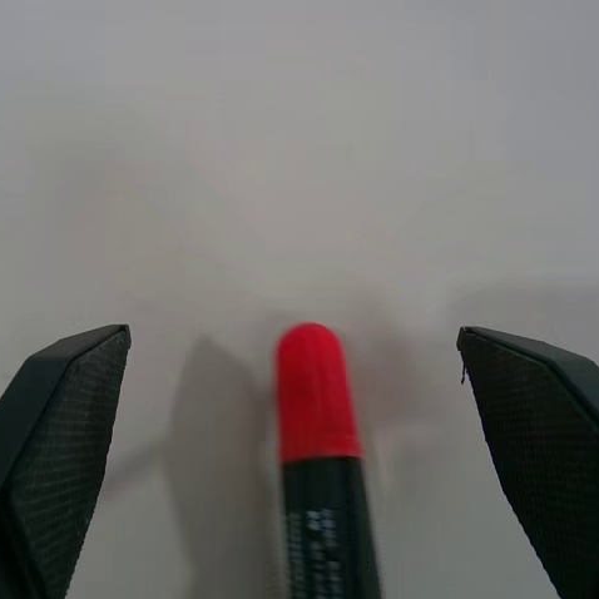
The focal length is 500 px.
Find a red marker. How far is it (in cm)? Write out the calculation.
Position in the image: (313, 400)
Edge pixels: (282, 468), (360, 460)
Span in pixels = √((360 - 282)² + (468 - 460)²) = 78 px
True span ≈ 1.5 cm
Distance from the camera = focal length · true span / span in pixels = 500 · 1.5 / 78 = 9.6 cm
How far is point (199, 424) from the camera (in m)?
0.113
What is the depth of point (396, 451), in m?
0.106
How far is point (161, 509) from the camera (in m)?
0.105
